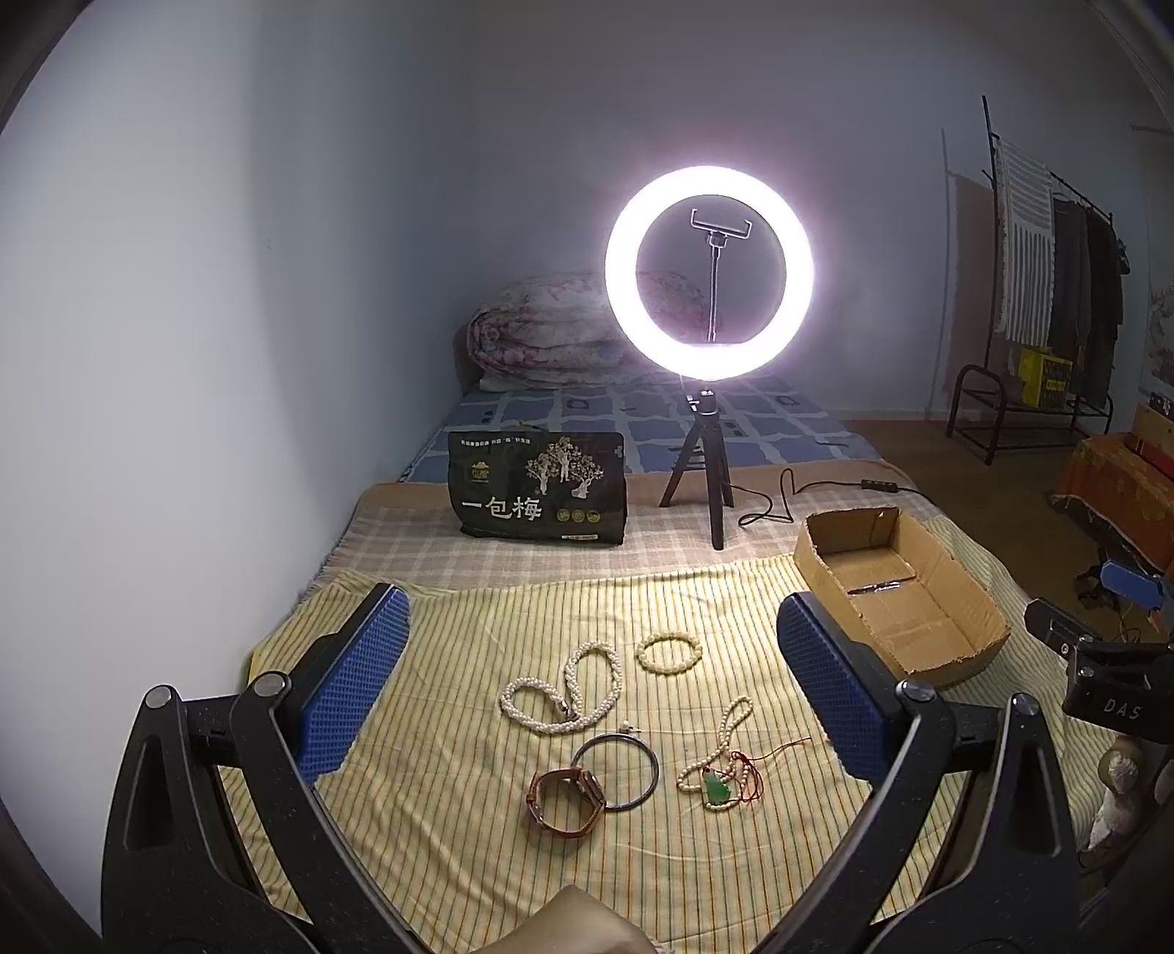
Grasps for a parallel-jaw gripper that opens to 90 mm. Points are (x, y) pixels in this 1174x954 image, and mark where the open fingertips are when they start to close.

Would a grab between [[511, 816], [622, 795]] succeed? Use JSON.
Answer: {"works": true}

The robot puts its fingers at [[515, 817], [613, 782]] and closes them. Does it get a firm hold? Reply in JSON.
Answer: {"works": true}

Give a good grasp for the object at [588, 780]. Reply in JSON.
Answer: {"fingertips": [[515, 812], [618, 795]]}

